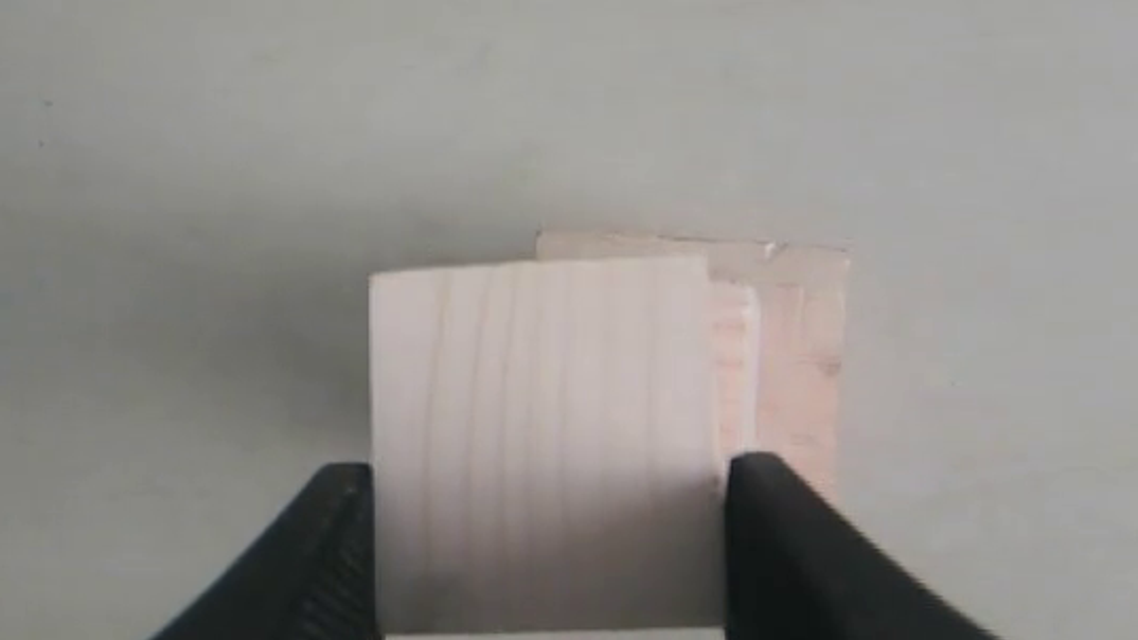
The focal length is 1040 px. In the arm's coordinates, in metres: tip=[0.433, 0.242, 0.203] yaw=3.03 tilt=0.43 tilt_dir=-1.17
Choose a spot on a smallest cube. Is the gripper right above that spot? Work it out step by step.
Smallest cube: at (537, 395)
Spot straight below the gripper: (546, 540)
Error right in the picture: about 0.000 m
Error up in the picture: about 0.017 m
Picture right, in the arm's axes = (cos(yaw), sin(yaw)) = (cos(3.03), sin(3.03)) = (-0.994, 0.111)
Picture up, in the arm's axes = (-sin(yaw), cos(yaw)) = (-0.111, -0.994)
Move = error right * picture right + error up * picture up = 0.000 * (-0.994, 0.111) + 0.017 * (-0.111, -0.994) = (-0.002, -0.017) m
Target = tip + move = (0.433, 0.242) + (-0.002, -0.017) = (0.431, 0.225) m
Distance to move = sqrt((-0.002)^2 + (-0.017)^2) = 0.017 m
Lined up (within 0.02 m)? 0.017 < 0.02, so yes
